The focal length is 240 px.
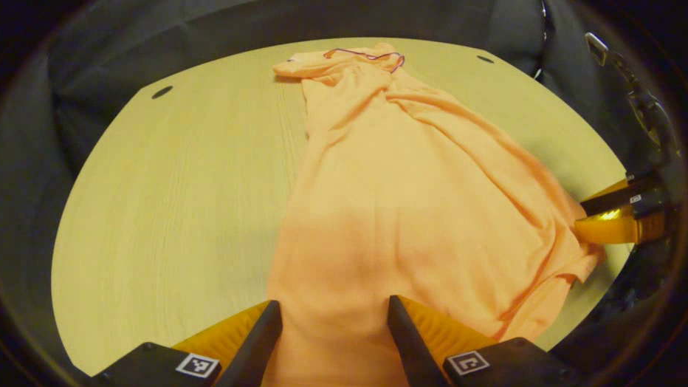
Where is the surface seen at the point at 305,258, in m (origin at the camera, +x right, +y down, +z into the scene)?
(-0.027, 0.051, 0.156)

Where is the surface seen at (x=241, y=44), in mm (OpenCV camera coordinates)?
(-276, -475, 485)

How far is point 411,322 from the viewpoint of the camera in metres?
0.104

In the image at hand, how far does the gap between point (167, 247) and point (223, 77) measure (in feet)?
1.315

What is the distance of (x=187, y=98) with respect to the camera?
1.106ft

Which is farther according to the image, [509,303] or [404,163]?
[404,163]

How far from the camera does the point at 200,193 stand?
0.196m

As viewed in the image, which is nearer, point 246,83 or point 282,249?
point 282,249

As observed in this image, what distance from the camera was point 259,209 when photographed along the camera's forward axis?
185 mm

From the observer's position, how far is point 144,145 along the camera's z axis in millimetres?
254

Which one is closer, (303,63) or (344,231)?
(344,231)

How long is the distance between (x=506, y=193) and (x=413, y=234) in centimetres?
11.3

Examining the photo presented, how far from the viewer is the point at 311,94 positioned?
28.9 centimetres

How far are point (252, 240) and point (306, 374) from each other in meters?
0.118

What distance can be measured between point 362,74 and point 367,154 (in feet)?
0.460

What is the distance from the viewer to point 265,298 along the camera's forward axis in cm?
14.0

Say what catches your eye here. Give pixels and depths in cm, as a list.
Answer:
- wooden table [170,201]: 19.1 cm
- orange shirt [408,193]: 18.7 cm

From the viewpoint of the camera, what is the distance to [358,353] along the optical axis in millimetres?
116
